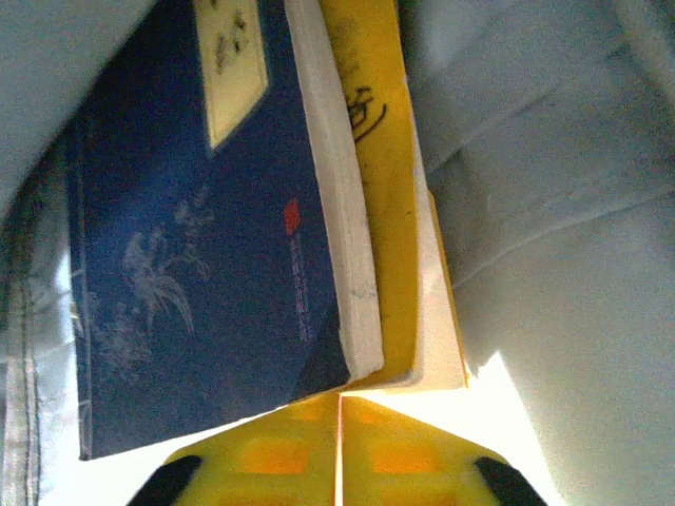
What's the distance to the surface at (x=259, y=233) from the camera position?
4.5 in
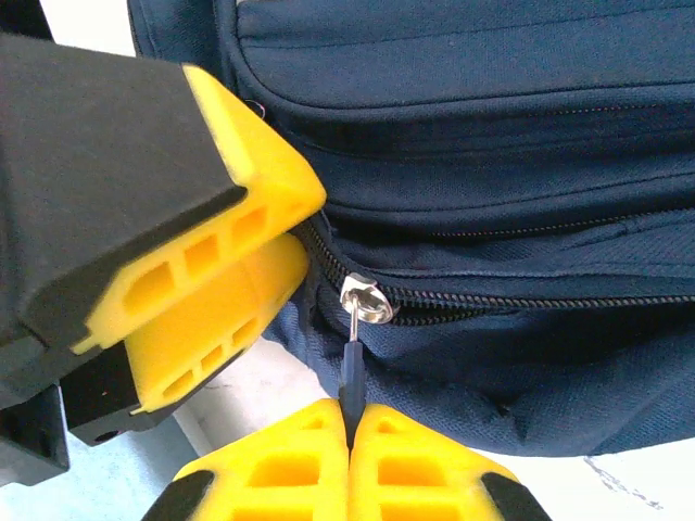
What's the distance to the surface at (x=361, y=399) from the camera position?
3.4 in
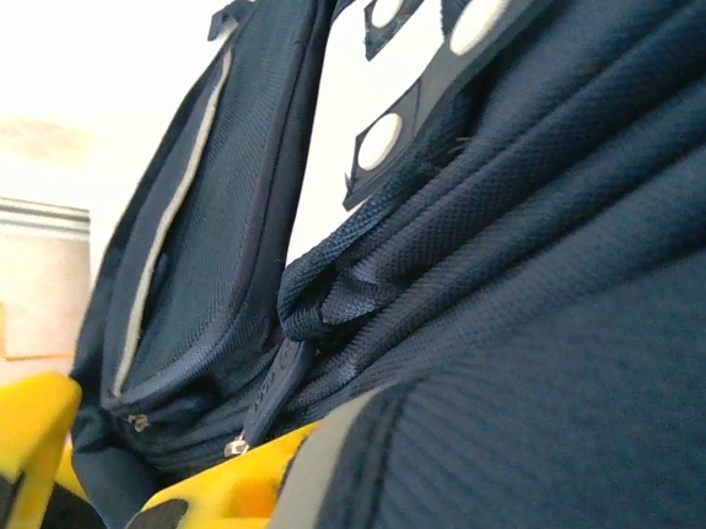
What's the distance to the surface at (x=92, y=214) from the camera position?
27.3 in
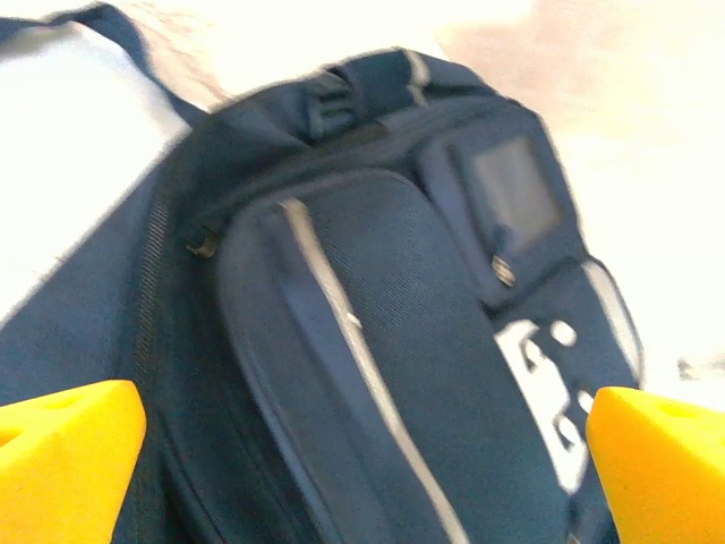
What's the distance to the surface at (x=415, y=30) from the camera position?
15.1 in
